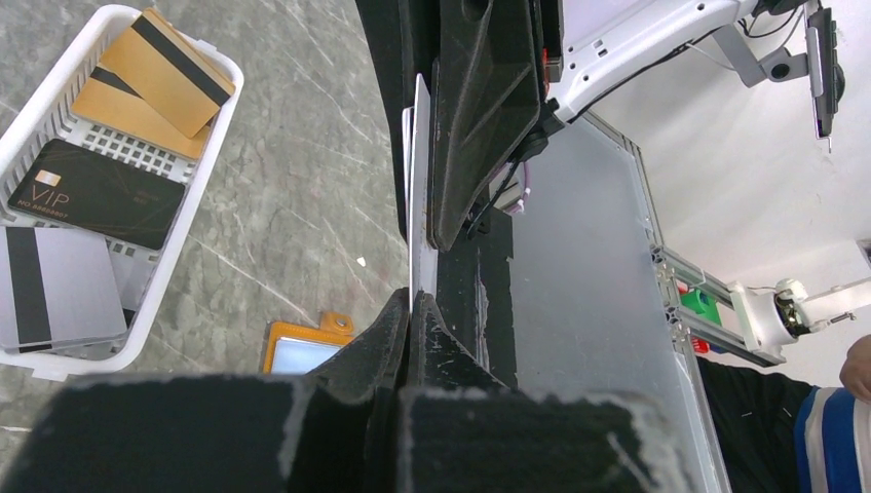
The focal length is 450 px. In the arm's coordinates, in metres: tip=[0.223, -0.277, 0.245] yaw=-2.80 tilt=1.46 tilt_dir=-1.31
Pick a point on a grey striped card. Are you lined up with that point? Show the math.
Grey striped card: pixel (55, 289)
Going straight down, the gripper lands at: (240, 411)
Gap right in the image ~ -0.124 m
Gap up in the image ~ 0.048 m
Image right, in the arm's axes = (cos(yaw), sin(yaw)) = (cos(-2.80), sin(-2.80)) = (-0.942, -0.335)
Image up, in the arm's axes = (-sin(yaw), cos(yaw)) = (0.335, -0.942)
Move = gap right * image right + gap up * image up = -0.124 * (-0.942, -0.335) + 0.048 * (0.335, -0.942) = (0.133, -0.004) m
Target = tip + move = (0.223, -0.277) + (0.133, -0.004) = (0.356, -0.281) m
Distance to move = sqrt(0.133**2 + (-0.004)**2) = 0.133 m
Lined up (within 0.02 m)? 0.133 >= 0.02, so no
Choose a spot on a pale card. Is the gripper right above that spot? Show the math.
Pale card: pixel (416, 196)
Going straight down, the gripper lands at: (240, 411)
Gap right in the image ~ -0.009 m, after correcting for the viewing angle (in raw pixels, the point is right of the landing spot)
Gap up in the image ~ 0.032 m
Image right, in the arm's axes = (cos(yaw), sin(yaw)) = (cos(-2.80), sin(-2.80)) = (-0.942, -0.335)
Image up, in the arm's axes = (-sin(yaw), cos(yaw)) = (0.335, -0.942)
Move = gap right * image right + gap up * image up = -0.009 * (-0.942, -0.335) + 0.032 * (0.335, -0.942) = (0.019, -0.027) m
Target = tip + move = (0.223, -0.277) + (0.019, -0.027) = (0.242, -0.304) m
Distance to move = sqrt(0.019**2 + (-0.027)**2) = 0.033 m
Lined up (within 0.02 m)? 0.033 >= 0.02, so no
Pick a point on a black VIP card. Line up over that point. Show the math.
Black VIP card: pixel (97, 194)
Going straight down, the gripper lands at: (240, 411)
Gap right in the image ~ -0.129 m
Gap up in the image ~ 0.123 m
Image right, in the arm's axes = (cos(yaw), sin(yaw)) = (cos(-2.80), sin(-2.80)) = (-0.942, -0.335)
Image up, in the arm's axes = (-sin(yaw), cos(yaw)) = (0.335, -0.942)
Move = gap right * image right + gap up * image up = -0.129 * (-0.942, -0.335) + 0.123 * (0.335, -0.942) = (0.163, -0.073) m
Target = tip + move = (0.223, -0.277) + (0.163, -0.073) = (0.386, -0.350) m
Distance to move = sqrt(0.163**2 + (-0.073)**2) = 0.179 m
Lined up already (within 0.02 m)? 0.179 >= 0.02, so no
